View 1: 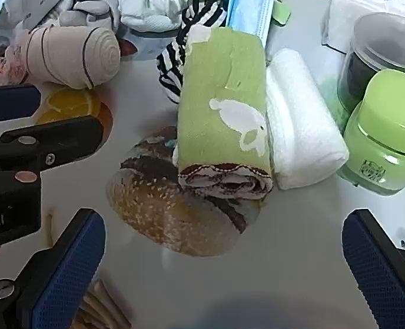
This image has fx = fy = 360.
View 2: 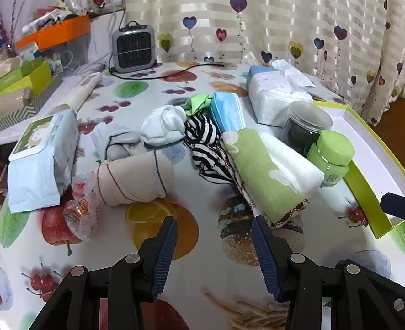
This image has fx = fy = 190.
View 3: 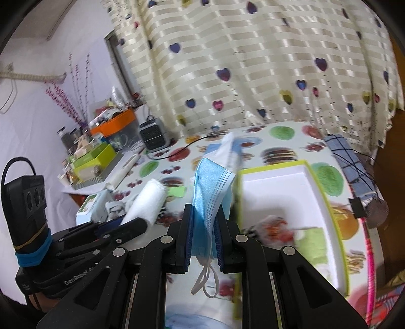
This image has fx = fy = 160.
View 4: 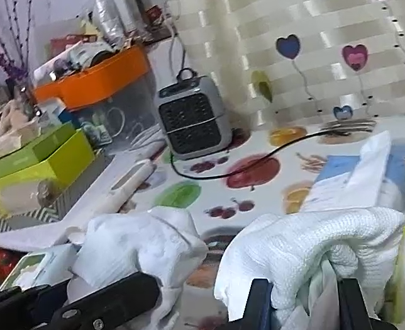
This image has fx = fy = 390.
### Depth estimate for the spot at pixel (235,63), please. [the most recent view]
757 mm.

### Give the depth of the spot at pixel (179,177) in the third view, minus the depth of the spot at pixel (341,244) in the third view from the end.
281 mm.

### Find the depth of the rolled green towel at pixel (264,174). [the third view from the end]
176 mm.

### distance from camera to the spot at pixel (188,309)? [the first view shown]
177 mm.

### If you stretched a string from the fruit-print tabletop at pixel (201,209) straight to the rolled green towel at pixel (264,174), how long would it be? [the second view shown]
73 mm.

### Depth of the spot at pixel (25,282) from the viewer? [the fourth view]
422 mm.

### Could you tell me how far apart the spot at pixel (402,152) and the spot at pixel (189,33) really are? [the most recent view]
462 mm.

